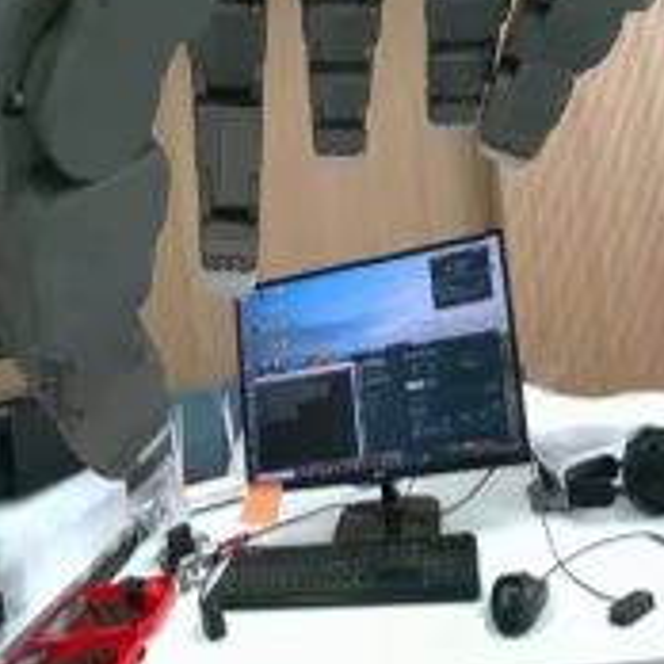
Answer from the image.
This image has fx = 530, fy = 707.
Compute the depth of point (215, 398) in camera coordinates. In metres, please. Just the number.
2.596
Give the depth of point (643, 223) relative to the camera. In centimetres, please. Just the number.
241.9
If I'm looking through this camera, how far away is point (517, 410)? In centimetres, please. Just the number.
96.9
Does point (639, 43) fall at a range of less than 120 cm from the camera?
no
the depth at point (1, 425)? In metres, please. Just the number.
1.050
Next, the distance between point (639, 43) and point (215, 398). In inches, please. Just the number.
92.3
